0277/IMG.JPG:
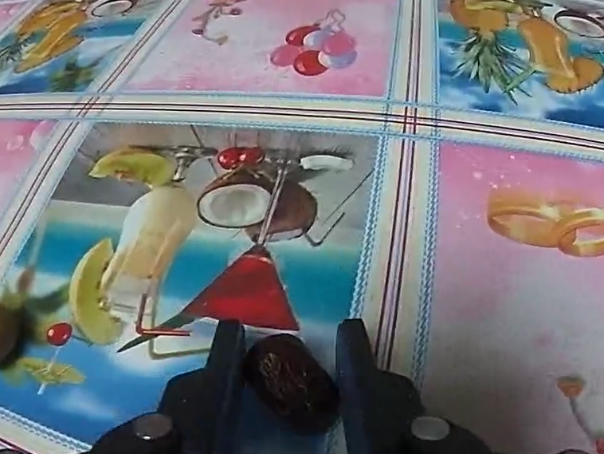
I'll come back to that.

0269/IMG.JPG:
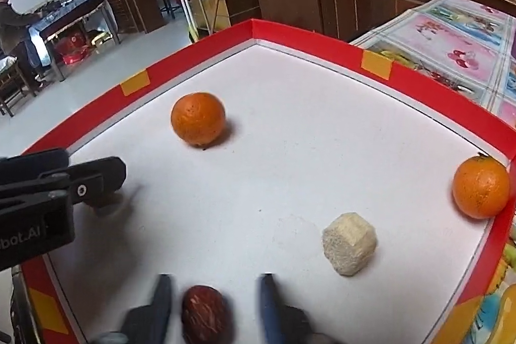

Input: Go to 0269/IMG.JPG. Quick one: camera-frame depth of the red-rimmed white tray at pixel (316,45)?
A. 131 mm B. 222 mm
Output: B
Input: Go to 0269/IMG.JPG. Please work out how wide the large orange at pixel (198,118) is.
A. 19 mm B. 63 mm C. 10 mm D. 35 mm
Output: D
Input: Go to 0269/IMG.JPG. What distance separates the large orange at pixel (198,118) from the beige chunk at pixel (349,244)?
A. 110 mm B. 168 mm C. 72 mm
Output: A
